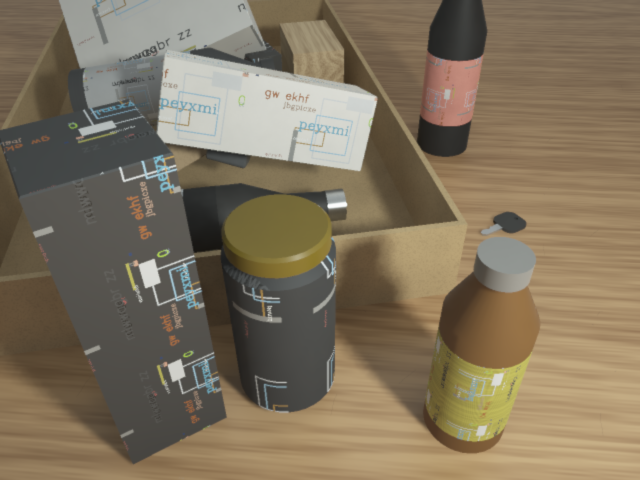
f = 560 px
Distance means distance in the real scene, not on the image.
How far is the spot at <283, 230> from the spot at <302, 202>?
29 mm
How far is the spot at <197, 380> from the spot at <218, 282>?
94 mm
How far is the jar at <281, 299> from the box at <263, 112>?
224 mm
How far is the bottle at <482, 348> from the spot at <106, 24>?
584 mm
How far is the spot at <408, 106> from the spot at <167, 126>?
387 mm
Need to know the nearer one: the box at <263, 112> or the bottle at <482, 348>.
The bottle
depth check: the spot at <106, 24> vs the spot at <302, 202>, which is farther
The spot at <106, 24>
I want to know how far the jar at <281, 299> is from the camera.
319 mm
